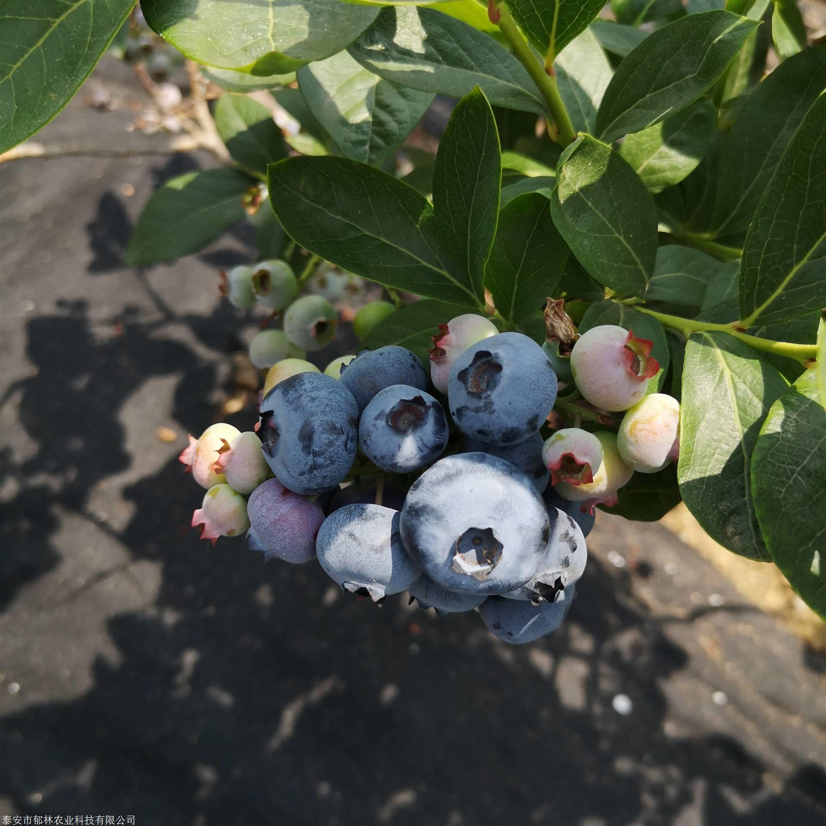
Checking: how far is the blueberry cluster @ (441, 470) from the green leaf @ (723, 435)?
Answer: 1.6 inches
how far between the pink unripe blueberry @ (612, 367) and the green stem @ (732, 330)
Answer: 1.0 inches
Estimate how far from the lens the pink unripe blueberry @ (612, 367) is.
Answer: 4.9 inches
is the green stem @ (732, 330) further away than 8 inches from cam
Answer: no
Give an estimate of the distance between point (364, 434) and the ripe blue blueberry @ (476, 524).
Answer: 0.8 inches
